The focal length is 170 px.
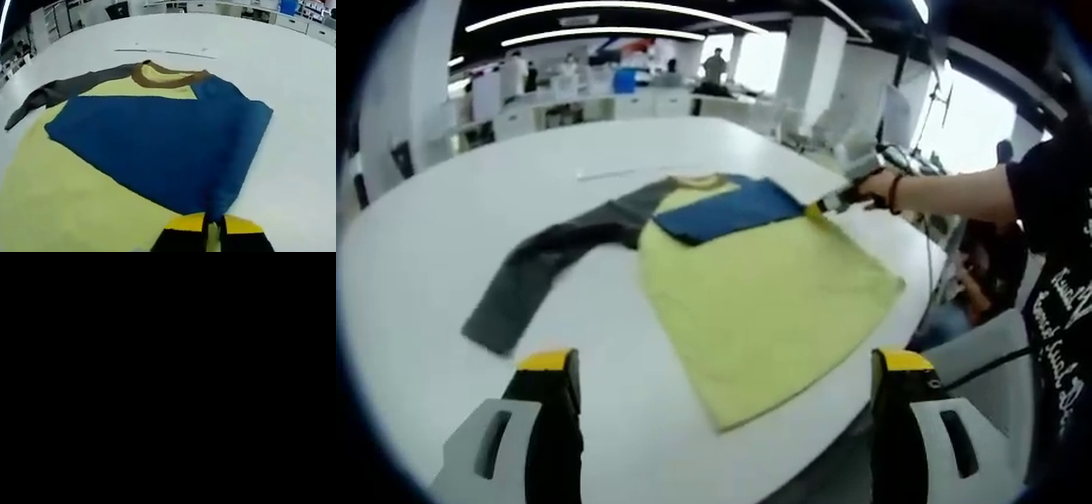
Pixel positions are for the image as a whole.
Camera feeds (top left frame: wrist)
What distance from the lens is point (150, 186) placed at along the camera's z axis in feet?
0.452

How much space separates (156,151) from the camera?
0.527ft

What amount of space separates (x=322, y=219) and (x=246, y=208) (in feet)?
0.258

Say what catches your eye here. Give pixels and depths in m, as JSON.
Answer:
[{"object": "blue sleeve", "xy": [162, 145], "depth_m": 0.165}, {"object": "thin pale strip", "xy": [174, 52], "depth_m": 0.345}, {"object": "brown collar", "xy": [164, 76], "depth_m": 0.263}]

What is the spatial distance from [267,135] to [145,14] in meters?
2.906

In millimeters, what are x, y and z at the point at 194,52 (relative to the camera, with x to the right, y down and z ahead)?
(49, -159, 333)

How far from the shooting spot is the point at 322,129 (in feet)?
0.481

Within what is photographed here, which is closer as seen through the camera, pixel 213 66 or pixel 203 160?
pixel 203 160

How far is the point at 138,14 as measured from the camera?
7.448 feet

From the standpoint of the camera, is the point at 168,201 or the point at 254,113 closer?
the point at 168,201

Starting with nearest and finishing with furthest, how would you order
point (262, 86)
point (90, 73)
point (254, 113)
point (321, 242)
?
point (321, 242) → point (254, 113) → point (262, 86) → point (90, 73)

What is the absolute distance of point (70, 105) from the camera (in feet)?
0.825

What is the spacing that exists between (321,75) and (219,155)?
0.342m

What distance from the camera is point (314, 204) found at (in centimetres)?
9.3

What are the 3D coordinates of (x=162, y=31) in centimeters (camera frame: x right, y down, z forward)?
(-3.6, -31.5, 50.1)

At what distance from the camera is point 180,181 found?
134 mm

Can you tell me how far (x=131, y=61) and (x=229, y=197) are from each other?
0.331 metres

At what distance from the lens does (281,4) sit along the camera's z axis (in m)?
1.305
